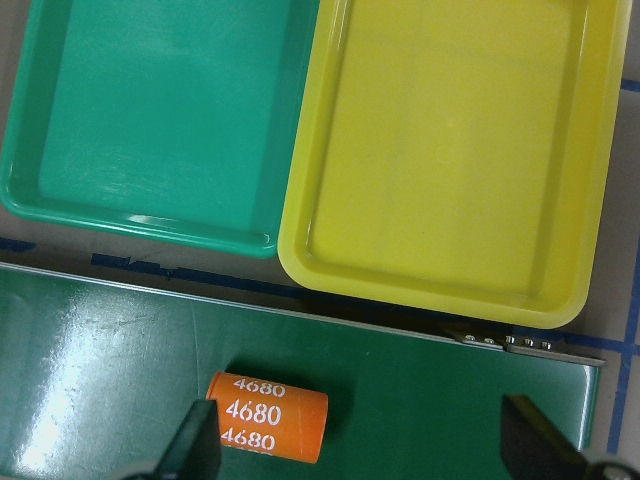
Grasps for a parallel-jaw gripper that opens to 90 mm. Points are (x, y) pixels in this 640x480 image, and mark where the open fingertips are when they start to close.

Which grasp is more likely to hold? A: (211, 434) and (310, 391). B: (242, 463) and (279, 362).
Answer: B

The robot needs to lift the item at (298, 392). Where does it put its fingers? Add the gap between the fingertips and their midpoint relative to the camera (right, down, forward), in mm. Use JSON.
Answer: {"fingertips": [[255, 460], [275, 366]], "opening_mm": 68, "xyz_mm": [-40, 123, 331]}

